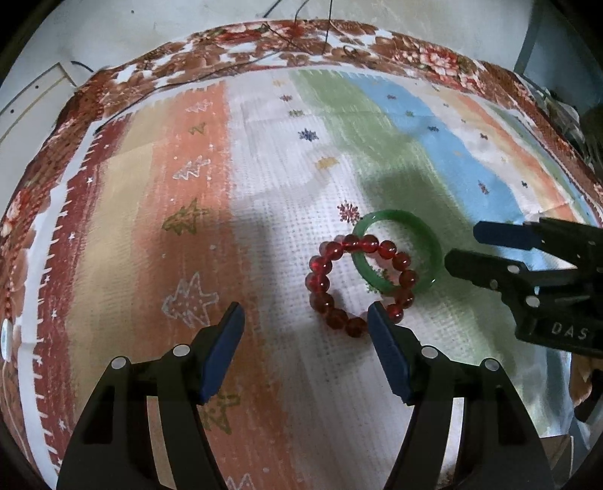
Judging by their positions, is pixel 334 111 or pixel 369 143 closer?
pixel 369 143

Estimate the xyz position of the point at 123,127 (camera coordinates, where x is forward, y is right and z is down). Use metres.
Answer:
(0.260, -0.307, -0.207)

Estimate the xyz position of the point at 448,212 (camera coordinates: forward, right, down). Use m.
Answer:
(0.195, 0.141, -0.036)

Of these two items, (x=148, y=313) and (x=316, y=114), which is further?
(x=316, y=114)

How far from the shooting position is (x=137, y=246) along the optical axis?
15.7cm

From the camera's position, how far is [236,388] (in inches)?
4.47

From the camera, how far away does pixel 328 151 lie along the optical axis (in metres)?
0.223

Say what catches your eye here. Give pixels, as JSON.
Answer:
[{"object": "green bangle", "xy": [430, 245]}, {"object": "red beaded bracelet", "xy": [328, 297]}]

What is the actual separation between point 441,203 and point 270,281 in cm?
18.0

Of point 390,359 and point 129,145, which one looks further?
point 129,145

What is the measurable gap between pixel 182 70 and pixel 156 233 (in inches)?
19.18

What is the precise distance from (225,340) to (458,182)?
0.274 metres

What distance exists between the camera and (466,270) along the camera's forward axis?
0.113m

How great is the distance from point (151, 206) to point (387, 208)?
21.4cm

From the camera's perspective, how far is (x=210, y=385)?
2.60 inches

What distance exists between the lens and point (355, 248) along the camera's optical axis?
16.4 cm

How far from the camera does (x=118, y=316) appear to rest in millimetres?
127

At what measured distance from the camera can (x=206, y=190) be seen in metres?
0.187
